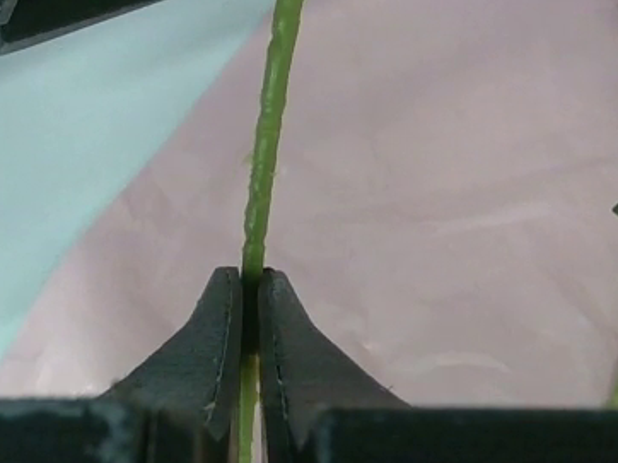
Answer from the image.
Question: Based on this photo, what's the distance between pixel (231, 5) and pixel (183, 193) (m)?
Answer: roughly 0.114 m

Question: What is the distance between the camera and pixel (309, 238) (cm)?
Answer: roughly 32.4 cm

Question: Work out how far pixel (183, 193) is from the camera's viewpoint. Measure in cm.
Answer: roughly 32.8 cm

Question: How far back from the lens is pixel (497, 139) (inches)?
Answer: roughly 13.4 in

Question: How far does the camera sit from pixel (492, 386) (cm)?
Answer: roughly 30.5 cm

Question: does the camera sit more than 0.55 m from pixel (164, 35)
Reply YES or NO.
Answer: NO

